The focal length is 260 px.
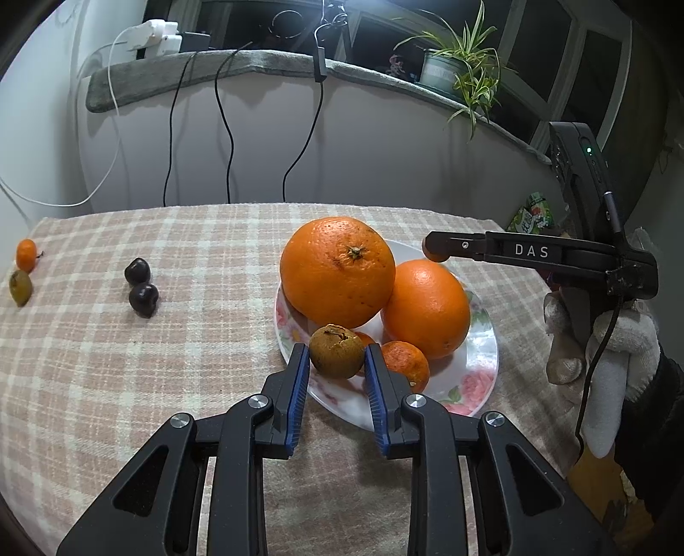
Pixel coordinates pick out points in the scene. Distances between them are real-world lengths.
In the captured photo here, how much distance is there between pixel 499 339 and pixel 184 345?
293 mm

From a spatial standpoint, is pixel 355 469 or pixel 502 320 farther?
pixel 502 320

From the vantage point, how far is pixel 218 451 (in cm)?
5.6

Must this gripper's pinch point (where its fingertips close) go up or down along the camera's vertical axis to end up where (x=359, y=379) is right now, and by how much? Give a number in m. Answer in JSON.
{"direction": "down", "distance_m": 0.027}

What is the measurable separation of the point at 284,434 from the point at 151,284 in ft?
0.57

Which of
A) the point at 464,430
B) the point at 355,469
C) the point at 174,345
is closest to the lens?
the point at 464,430

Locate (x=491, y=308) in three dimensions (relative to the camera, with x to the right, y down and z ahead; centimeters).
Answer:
(18.2, 2.8, 27.1)

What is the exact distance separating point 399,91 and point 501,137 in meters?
0.32

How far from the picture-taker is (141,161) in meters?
0.34

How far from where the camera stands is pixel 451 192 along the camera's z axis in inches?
23.92

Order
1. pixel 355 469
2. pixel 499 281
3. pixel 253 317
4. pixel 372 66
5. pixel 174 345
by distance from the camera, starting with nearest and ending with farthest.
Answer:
pixel 355 469
pixel 174 345
pixel 253 317
pixel 499 281
pixel 372 66

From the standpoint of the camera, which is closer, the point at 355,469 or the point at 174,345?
the point at 355,469

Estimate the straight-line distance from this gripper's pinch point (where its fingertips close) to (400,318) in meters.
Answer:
0.06

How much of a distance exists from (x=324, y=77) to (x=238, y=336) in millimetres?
382

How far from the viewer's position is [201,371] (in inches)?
6.07

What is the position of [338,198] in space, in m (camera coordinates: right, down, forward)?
(0.003, -0.185, 0.544)

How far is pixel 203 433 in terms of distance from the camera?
0.07m

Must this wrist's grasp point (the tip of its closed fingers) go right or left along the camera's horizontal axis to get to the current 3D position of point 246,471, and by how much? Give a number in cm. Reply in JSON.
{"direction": "left", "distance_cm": 2.2}

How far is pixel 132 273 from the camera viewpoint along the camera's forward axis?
171 millimetres

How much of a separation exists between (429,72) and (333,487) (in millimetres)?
722

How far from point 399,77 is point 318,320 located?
1.23 meters

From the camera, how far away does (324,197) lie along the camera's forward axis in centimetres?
53.5

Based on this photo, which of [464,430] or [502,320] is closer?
[464,430]

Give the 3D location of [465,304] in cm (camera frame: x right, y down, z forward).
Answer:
(8.8, 1.3, 16.6)

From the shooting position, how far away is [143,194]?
1.288ft

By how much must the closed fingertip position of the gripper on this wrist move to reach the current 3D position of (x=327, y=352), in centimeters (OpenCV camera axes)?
(-0.4, -0.5, -1.7)

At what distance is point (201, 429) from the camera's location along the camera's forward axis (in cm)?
6.7
